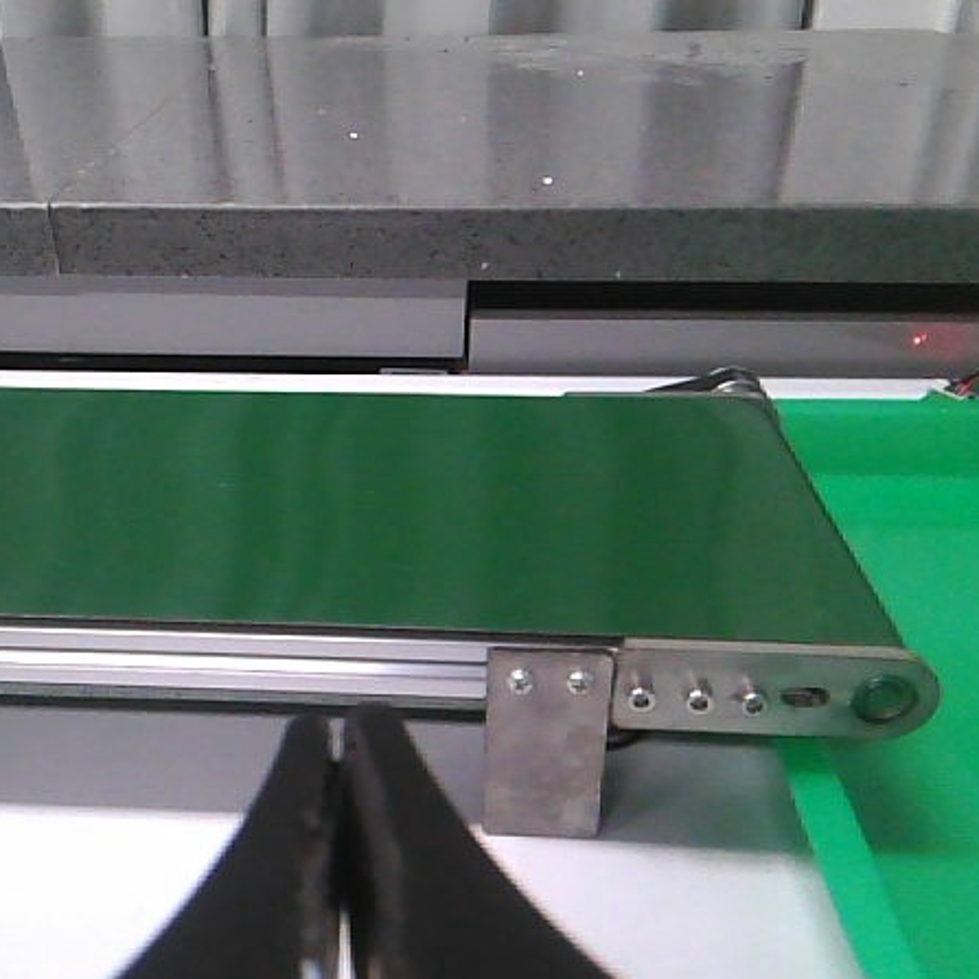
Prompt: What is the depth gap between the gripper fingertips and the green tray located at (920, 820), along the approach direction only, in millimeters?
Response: The green tray located at (920, 820) is 169 mm ahead.

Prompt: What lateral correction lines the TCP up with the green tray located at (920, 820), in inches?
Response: Something like 6.6 in to the right.

